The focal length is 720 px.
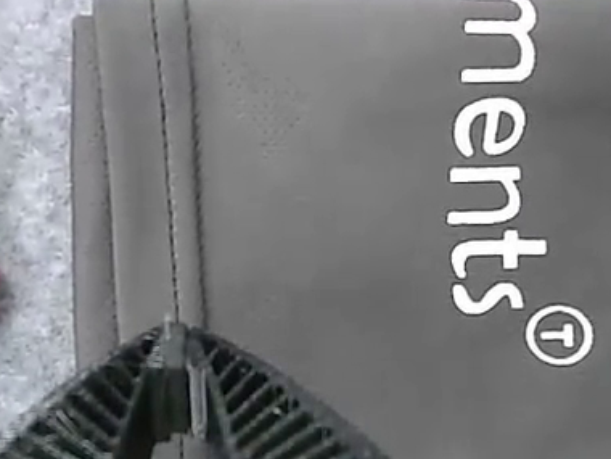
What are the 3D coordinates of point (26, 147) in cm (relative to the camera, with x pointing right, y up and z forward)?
(-6.0, 1.8, 15.2)

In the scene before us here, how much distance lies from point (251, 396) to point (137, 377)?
0.065 ft

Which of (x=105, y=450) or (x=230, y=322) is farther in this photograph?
(x=230, y=322)

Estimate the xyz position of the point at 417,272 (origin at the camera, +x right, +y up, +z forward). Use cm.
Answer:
(2.2, -0.9, 14.9)

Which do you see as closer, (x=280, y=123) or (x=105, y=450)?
(x=105, y=450)

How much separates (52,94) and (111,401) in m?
0.077

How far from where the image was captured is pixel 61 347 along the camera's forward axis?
15.2 cm

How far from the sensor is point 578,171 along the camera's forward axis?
0.508ft

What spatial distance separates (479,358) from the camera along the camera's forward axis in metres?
0.150

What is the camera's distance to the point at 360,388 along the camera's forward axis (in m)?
0.146

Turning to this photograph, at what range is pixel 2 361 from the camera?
0.150 metres

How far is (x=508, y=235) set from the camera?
0.152m

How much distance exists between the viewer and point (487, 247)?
0.151 metres

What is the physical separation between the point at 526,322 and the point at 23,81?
11.7 cm

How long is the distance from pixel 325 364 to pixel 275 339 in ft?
0.037

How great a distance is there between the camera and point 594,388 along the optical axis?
15.4 cm

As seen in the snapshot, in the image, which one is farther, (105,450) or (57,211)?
(57,211)

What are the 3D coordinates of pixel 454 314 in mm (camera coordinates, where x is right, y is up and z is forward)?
(30, -17, 150)

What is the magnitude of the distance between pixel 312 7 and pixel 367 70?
17 millimetres

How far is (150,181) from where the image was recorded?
140mm
